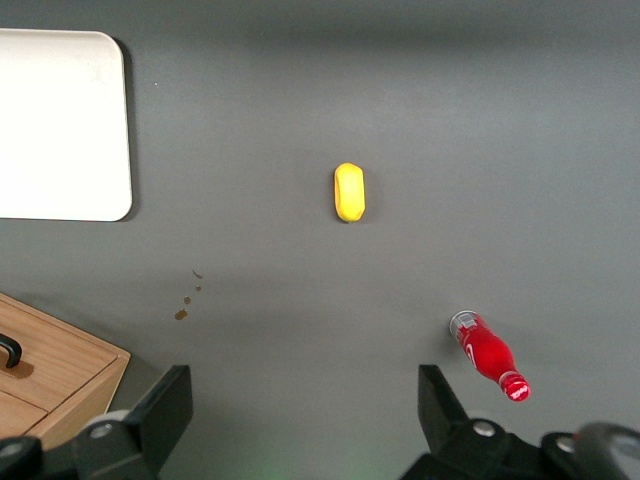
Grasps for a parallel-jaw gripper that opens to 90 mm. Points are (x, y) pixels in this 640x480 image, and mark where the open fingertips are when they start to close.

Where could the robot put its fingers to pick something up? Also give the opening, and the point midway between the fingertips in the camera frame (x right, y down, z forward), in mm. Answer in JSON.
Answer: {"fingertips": [[488, 386], [521, 361]], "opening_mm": 50, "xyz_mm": [218, 162, 463]}

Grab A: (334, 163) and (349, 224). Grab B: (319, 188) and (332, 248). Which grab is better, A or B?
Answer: A

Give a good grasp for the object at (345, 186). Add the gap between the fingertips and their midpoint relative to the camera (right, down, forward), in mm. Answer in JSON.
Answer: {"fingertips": [[328, 193], [369, 192]], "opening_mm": 60, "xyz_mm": [36, -69, 560]}

